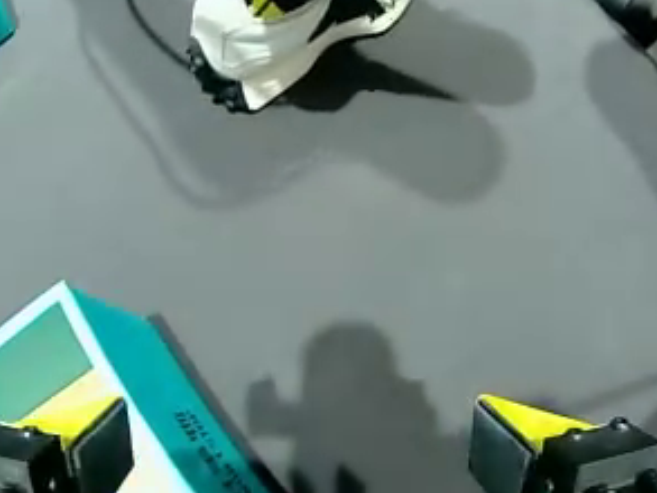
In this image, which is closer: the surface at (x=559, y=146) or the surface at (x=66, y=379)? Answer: the surface at (x=66, y=379)
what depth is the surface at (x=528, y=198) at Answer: 39.1 centimetres
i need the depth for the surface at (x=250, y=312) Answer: 35.5 centimetres
